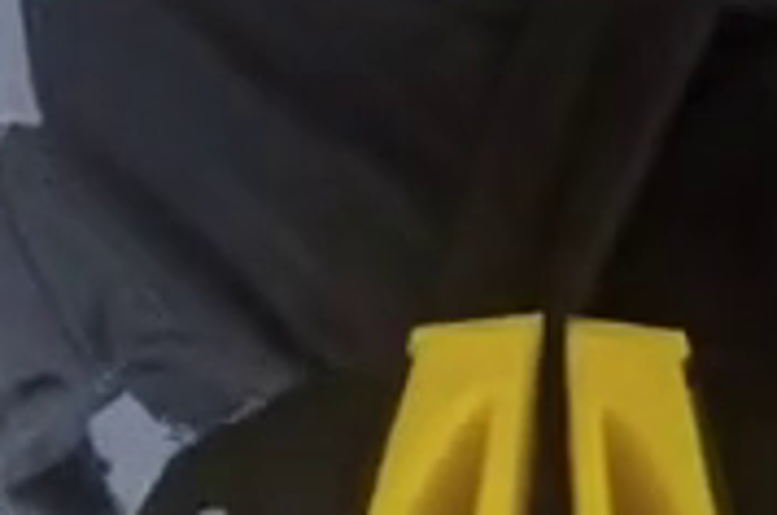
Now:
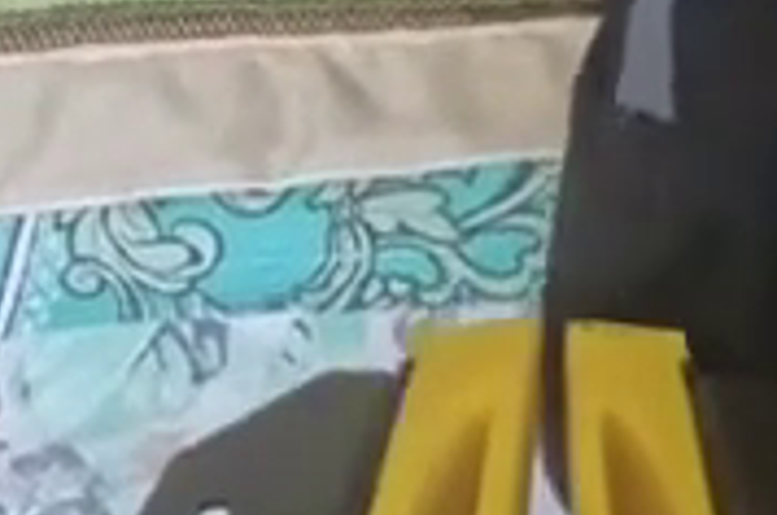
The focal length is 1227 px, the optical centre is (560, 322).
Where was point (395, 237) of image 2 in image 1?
out of view
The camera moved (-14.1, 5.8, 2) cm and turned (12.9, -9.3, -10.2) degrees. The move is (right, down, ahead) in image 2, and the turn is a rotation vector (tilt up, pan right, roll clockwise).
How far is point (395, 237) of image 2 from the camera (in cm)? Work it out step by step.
In image 1: out of view, so can't triangulate
Estimated depth ~ 31.0 cm
